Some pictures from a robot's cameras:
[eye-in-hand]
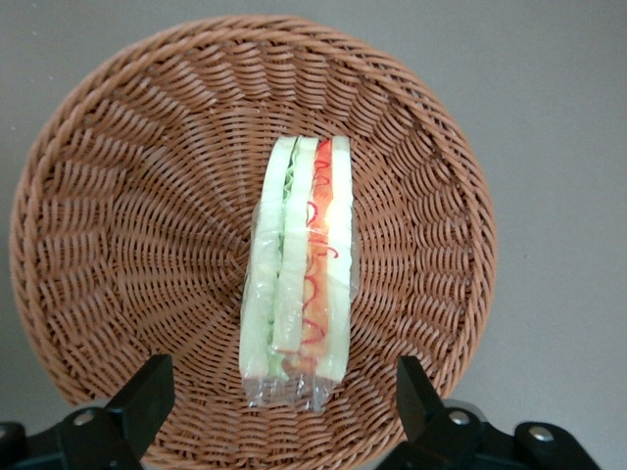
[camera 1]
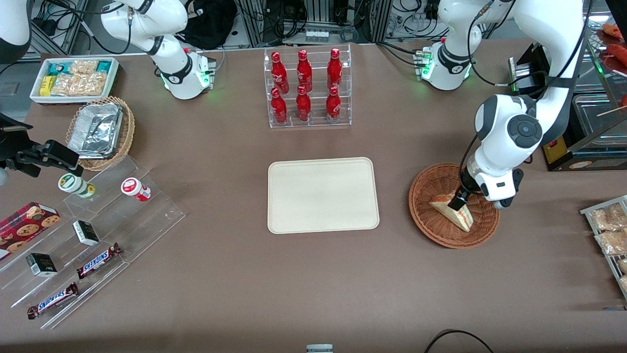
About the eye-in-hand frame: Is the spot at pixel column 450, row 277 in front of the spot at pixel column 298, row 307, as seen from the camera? No
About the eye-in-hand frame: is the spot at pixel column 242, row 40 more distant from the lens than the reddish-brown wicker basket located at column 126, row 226 No
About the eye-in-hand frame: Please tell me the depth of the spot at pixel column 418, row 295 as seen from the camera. Approximately 27.4 cm
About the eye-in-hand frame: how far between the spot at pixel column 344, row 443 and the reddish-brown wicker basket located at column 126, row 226 Approximately 20.9 cm
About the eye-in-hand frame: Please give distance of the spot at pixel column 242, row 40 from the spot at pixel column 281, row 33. Approximately 2.3 cm
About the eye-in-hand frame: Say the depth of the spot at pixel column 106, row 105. Approximately 21.9 cm
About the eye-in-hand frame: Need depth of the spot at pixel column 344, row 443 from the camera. Approximately 25.3 cm
